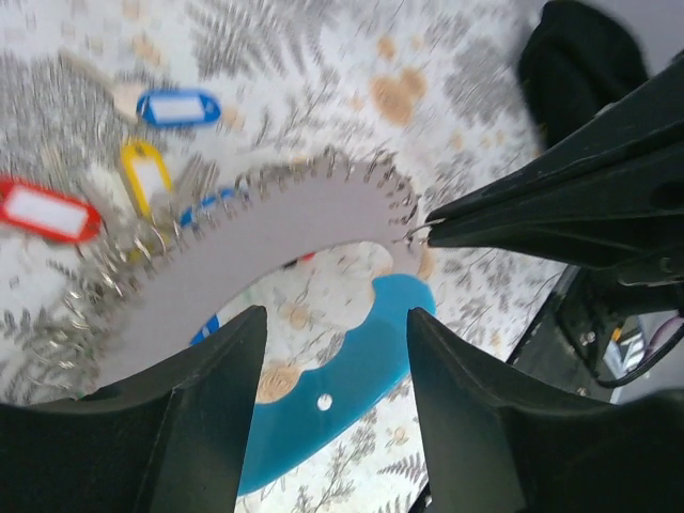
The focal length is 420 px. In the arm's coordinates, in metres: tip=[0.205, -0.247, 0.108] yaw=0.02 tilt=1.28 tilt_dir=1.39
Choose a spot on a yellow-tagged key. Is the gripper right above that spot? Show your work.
Yellow-tagged key: at (145, 176)
Where the gripper would land: (237, 346)
Offset right in the image ≈ -0.060 m
Offset up in the image ≈ 0.085 m
Image right, in the arm's axes = (cos(yaw), sin(yaw)) = (cos(0.02), sin(0.02)) = (1.000, 0.020)
Image up, in the arm's axes = (-sin(yaw), cos(yaw)) = (-0.020, 1.000)
Move = offset right · image right + offset up · image up = -0.060 · (1.000, 0.020) + 0.085 · (-0.020, 1.000) = (-0.062, 0.084) m
Target = tip + move = (0.205, -0.247) + (-0.062, 0.084) = (0.143, -0.163) m
Length of the move = √((-0.062)² + 0.084²) = 0.104 m
Lined up (within 0.02 m)? 0.104 ≥ 0.02, so no
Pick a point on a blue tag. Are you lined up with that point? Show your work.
Blue tag: at (162, 107)
Where the gripper would land: (237, 346)
Offset right in the image ≈ -0.058 m
Offset up in the image ≈ 0.130 m
Image right, in the arm's axes = (cos(yaw), sin(yaw)) = (cos(0.02), sin(0.02)) = (1.000, 0.020)
Image up, in the arm's axes = (-sin(yaw), cos(yaw)) = (-0.020, 1.000)
Move = offset right · image right + offset up · image up = -0.058 · (1.000, 0.020) + 0.130 · (-0.020, 1.000) = (-0.061, 0.129) m
Target = tip + move = (0.205, -0.247) + (-0.061, 0.129) = (0.144, -0.118) m
Length of the move = √((-0.061)² + 0.129²) = 0.143 m
Lined up (within 0.02 m)? 0.143 ≥ 0.02, so no
